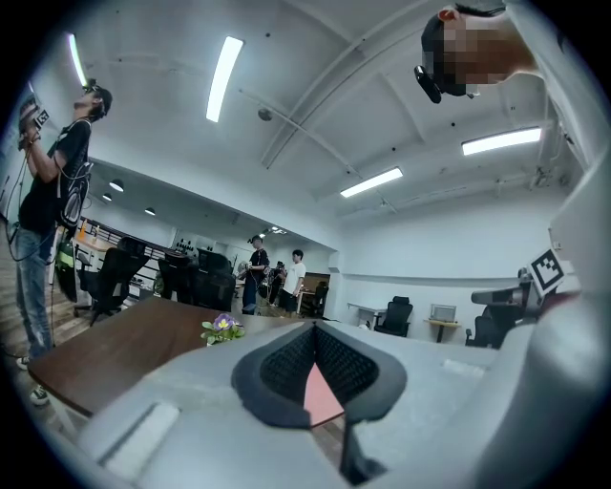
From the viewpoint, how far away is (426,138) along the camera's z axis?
1432 millimetres

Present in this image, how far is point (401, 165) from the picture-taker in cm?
203.6

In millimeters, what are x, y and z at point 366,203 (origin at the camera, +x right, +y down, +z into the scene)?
(1388, -1061, 3296)

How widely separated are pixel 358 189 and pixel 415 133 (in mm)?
1292

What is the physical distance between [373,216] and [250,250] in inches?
154.22

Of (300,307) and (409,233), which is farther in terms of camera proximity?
(300,307)

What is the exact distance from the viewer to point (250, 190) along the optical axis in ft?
8.782

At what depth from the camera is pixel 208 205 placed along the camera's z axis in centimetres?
395.1

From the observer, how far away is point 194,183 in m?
2.050

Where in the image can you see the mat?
(321, 393)

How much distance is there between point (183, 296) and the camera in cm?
126.2

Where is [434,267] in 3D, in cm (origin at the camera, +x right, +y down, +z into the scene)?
(228.4, 37.3, 211.8)

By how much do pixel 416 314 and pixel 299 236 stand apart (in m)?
2.963

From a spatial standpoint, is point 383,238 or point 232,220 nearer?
point 383,238

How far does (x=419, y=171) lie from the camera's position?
6.534 ft

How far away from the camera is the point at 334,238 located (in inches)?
154.06

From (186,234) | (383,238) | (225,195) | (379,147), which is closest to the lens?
(379,147)

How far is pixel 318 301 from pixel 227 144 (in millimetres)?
4259
